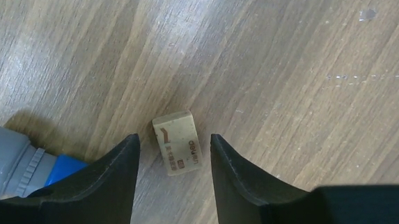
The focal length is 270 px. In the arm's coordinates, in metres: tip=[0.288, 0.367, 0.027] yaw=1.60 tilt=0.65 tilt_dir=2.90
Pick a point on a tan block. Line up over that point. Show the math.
Tan block: at (177, 143)
Going straight down, the gripper lands at: (174, 140)
Gap right in the image ≈ 0.002 m
Gap up in the image ≈ -0.002 m
Image right, in the arm's axes = (cos(yaw), sin(yaw)) = (cos(1.60), sin(1.60)) = (-0.029, 1.000)
Image up, in the arm's axes = (-sin(yaw), cos(yaw)) = (-1.000, -0.029)
Move = gap right × image right + gap up × image up = 0.002 × (-0.029, 1.000) + (-0.002) × (-1.000, -0.029) = (0.002, 0.002) m
Target = tip + move = (0.288, 0.367) + (0.002, 0.002) = (0.290, 0.369) m
Length of the move = √(0.002² + 0.002²) = 0.003 m
Already lined up (within 0.02 m)? 0.003 < 0.02, so yes
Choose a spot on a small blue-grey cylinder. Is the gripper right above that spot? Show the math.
Small blue-grey cylinder: at (16, 162)
Going straight down, the gripper lands at: (174, 140)
Gap right in the image ≈ -0.075 m
Gap up in the image ≈ 0.001 m
Image right, in the arm's axes = (cos(yaw), sin(yaw)) = (cos(1.60), sin(1.60)) = (-0.029, 1.000)
Image up, in the arm's axes = (-sin(yaw), cos(yaw)) = (-1.000, -0.029)
Move = gap right × image right + gap up × image up = -0.075 × (-0.029, 1.000) + 0.001 × (-1.000, -0.029) = (0.001, -0.075) m
Target = tip + move = (0.288, 0.367) + (0.001, -0.075) = (0.289, 0.292) m
Length of the move = √(0.001² + (-0.075)²) = 0.075 m
Lined up (within 0.02 m)? 0.075 ≥ 0.02, so no
